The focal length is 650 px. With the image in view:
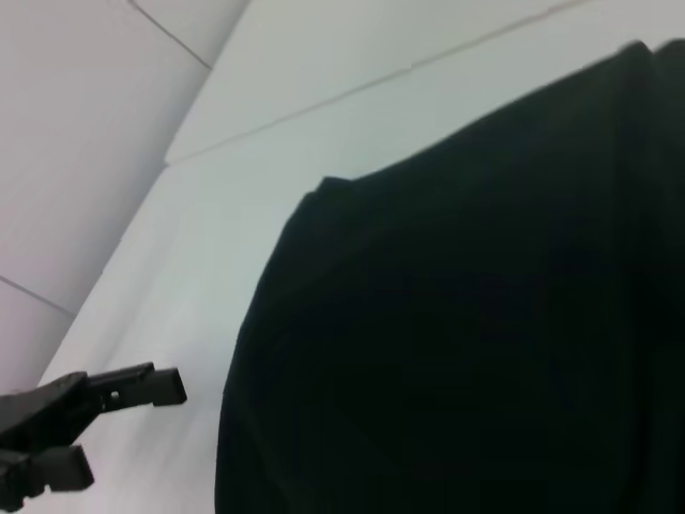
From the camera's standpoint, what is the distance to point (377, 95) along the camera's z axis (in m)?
0.524

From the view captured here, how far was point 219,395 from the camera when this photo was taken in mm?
447

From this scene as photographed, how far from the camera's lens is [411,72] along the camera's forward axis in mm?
505

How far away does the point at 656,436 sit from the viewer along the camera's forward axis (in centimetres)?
22.1

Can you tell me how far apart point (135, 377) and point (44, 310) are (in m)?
0.481

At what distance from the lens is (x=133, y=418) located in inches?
20.59

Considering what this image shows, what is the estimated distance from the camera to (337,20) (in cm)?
68.2

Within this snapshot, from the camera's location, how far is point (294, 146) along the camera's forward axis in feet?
1.930

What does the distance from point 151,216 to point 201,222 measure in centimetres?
15.9

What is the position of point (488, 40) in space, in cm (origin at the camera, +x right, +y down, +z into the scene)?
(9.6, -15.2, 45.0)

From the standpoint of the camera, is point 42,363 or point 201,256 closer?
point 201,256

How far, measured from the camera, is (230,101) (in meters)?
0.804

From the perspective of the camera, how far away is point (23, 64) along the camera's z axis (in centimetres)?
81.6

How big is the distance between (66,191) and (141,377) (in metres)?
0.510

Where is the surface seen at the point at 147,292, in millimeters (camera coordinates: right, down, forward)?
(-203, 33, 655)

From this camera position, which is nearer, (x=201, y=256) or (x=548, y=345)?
(x=548, y=345)

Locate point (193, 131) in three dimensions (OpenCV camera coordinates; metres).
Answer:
(-0.203, -0.169, 0.852)

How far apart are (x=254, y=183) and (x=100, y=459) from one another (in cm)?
27.1

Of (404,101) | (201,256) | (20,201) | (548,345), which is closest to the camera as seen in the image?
(548,345)

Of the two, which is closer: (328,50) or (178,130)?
(328,50)

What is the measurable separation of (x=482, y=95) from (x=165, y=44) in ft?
2.161

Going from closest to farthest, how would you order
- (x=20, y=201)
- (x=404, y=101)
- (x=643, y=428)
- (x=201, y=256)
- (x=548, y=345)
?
(x=643, y=428) → (x=548, y=345) → (x=404, y=101) → (x=201, y=256) → (x=20, y=201)

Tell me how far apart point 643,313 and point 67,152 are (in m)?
0.789
